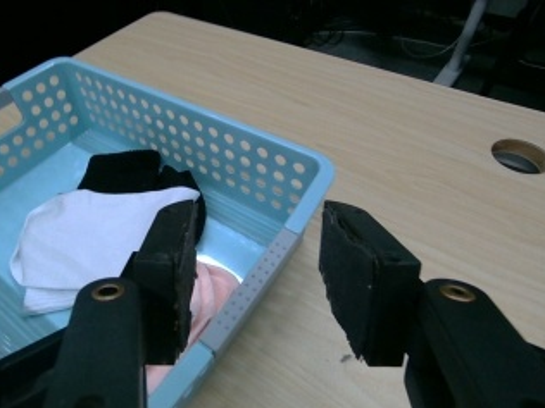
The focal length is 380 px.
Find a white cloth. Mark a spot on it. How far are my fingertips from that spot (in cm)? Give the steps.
Where the fingertips would meet: at (254, 235), depth ~ 11.2 cm
White cloth: at (85, 229), depth ~ 28.2 cm
Ahead = object depth - fingertip depth = 28.2 - 11.2 = 17.0 cm
Right of the fingertips ~ -11.4 cm
Down from the fingertips ~ 0.9 cm
Distance = sqrt(ahead**2 + right**2 + down**2) = sqrt(17.0**2 + (-11.4)**2 + 0.9**2) = 20.5 cm
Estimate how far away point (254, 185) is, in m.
0.300
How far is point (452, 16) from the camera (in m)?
1.704
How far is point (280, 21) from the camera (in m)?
1.529
